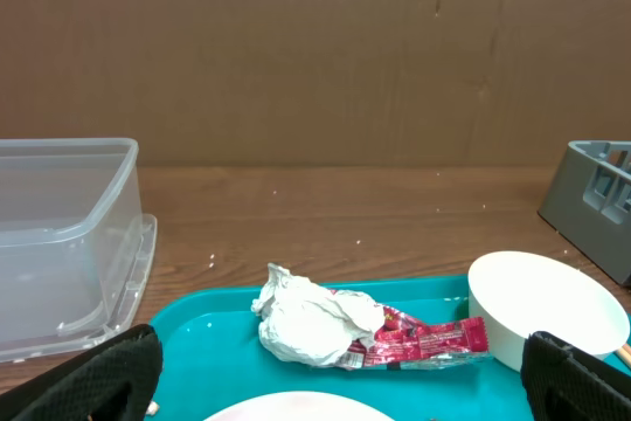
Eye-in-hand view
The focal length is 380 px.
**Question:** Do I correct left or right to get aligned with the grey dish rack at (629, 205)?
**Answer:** right

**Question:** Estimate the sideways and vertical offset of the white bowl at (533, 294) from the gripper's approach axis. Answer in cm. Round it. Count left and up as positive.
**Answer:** [-16, -13]

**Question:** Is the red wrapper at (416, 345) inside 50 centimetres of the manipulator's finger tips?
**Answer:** yes

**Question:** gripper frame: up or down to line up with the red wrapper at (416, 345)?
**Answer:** down

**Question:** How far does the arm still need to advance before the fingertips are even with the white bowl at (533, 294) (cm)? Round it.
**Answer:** 18

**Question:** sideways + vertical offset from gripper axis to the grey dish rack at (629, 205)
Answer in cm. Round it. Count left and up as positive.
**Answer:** [-31, -10]

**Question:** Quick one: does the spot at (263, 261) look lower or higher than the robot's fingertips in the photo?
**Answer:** higher

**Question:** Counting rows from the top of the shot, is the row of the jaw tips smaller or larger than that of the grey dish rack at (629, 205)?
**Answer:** larger

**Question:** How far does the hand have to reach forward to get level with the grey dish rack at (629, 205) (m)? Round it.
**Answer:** 0.30

